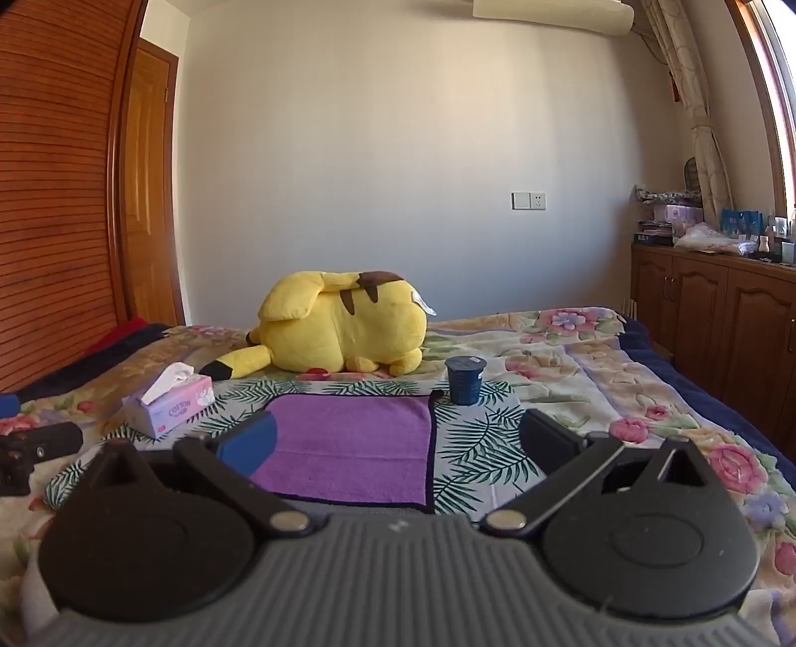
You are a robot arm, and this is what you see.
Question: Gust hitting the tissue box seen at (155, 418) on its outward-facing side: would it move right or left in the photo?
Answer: right

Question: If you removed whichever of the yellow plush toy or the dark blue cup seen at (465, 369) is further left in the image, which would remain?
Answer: the dark blue cup

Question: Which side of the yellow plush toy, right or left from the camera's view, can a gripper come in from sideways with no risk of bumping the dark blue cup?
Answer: left

